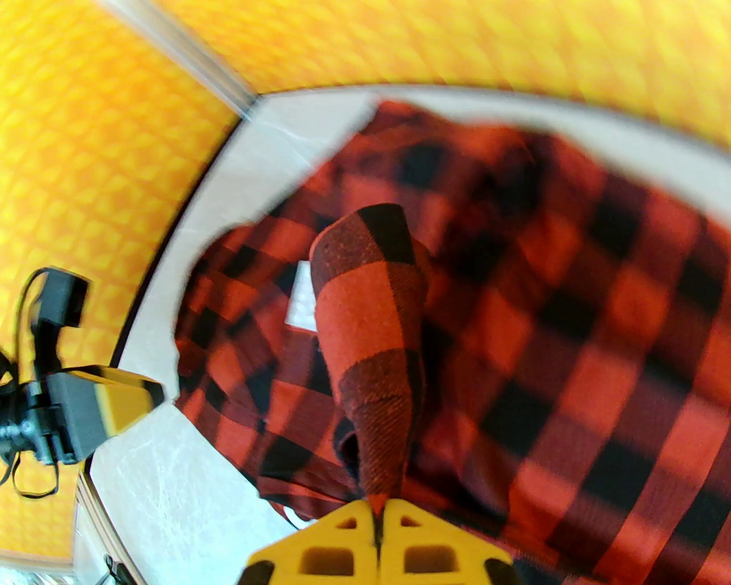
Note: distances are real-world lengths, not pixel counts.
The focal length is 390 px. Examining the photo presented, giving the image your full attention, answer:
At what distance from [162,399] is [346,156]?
0.27m

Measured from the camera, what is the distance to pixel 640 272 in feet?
0.65

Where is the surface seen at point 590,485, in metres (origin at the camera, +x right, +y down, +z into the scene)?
(0.135, 0.104, 0.178)

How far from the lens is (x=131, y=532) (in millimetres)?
372

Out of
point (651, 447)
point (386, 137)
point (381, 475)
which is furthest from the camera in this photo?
point (386, 137)

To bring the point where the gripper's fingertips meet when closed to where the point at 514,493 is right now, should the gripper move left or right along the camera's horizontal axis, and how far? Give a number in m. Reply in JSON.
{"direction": "right", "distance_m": 0.088}

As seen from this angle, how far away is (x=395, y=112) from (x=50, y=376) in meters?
0.37

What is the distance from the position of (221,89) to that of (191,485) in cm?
54.9

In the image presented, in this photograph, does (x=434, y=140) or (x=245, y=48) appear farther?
(x=245, y=48)

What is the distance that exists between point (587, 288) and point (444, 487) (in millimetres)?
155

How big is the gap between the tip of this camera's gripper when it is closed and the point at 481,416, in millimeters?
150

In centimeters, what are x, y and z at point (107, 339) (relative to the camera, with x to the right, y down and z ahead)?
(-42.0, 5.0, 52.3)

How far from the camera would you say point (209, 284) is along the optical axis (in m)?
0.39

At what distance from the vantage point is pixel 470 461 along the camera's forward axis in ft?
0.69

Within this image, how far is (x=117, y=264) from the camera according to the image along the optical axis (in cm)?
50.5

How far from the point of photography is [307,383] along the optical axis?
270 millimetres

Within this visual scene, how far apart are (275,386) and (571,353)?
21.2cm

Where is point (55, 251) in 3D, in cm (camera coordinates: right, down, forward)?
(-45.1, -8.5, 41.2)

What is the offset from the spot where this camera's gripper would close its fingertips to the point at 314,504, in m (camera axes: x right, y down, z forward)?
(-0.035, 0.083, 0.145)

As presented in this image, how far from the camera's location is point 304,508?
238 millimetres

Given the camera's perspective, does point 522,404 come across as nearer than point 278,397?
Yes

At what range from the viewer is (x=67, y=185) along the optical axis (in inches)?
15.49

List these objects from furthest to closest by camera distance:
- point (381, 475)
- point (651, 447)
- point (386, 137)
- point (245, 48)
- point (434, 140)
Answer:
1. point (245, 48)
2. point (386, 137)
3. point (434, 140)
4. point (651, 447)
5. point (381, 475)

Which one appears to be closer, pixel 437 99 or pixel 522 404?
pixel 522 404

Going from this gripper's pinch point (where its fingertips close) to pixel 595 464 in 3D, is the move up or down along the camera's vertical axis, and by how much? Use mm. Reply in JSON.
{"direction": "down", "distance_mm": 43}

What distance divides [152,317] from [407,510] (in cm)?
48.7

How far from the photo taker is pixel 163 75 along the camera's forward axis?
1.424ft
